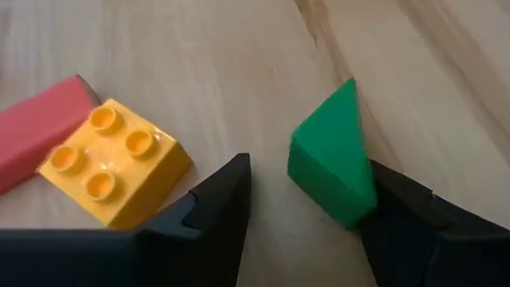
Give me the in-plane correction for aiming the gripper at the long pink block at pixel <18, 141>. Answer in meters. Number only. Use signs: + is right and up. [-0.097, 0.012]
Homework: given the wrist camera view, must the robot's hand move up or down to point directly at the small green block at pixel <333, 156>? up
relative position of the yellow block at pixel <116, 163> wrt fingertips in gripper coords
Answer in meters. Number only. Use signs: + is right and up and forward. [-0.059, 0.010, -0.012]
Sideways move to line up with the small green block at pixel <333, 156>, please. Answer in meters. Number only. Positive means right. 0.008
